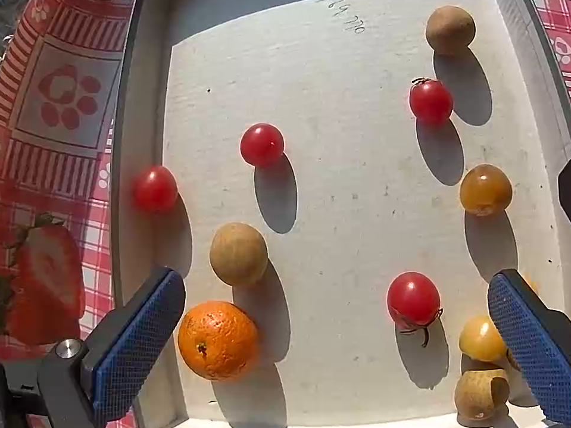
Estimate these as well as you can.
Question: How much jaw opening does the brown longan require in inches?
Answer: Around 1 in, I'd say.

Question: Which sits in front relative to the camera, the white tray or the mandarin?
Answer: That would be the mandarin.

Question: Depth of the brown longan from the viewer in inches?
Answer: The depth is 6 in.

